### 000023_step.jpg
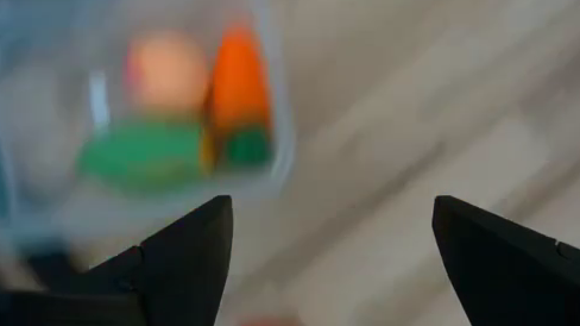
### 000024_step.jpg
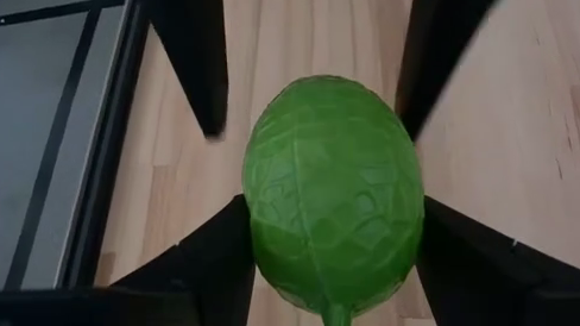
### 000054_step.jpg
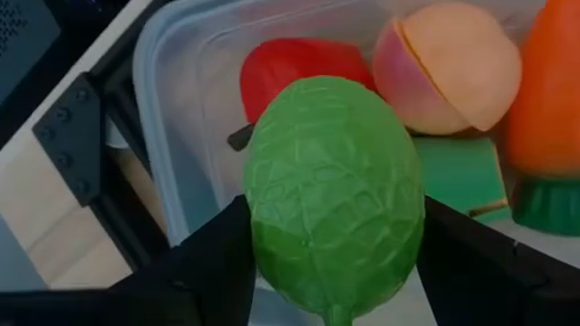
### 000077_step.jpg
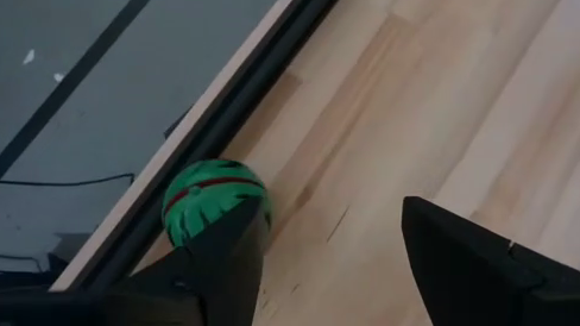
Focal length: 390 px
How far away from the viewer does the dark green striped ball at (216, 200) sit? 20.6cm
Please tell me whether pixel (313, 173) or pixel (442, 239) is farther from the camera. pixel (313, 173)
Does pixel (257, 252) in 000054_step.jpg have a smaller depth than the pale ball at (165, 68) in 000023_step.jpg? yes
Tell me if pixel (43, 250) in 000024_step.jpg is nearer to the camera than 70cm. no
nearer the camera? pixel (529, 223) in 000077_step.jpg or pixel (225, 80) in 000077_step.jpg pixel (529, 223) in 000077_step.jpg
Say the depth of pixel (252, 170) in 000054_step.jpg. 9.0cm
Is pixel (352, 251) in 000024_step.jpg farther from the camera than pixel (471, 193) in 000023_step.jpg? no
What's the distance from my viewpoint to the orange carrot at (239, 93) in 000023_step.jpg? 23.6cm
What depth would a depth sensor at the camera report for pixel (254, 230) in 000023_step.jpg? 27.0cm
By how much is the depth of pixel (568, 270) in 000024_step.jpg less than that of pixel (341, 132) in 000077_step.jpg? 19.2cm
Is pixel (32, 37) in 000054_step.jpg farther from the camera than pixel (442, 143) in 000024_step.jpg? yes
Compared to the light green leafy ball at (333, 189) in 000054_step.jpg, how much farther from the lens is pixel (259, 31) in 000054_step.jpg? 7.2cm
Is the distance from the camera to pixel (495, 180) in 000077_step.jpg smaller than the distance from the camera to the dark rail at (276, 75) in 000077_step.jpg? yes
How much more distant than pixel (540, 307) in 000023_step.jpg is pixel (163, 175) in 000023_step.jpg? 16.9cm
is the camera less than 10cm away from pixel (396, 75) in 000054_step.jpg no
